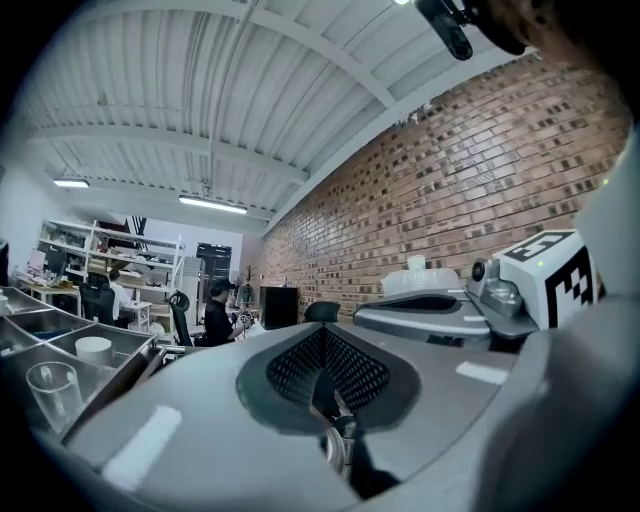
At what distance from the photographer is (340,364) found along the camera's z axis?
0.084 meters

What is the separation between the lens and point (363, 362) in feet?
0.224

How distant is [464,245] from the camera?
0.835 metres

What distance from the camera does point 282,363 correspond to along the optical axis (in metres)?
0.066

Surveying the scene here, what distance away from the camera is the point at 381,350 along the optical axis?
0.223 feet

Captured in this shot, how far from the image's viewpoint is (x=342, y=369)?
81 millimetres
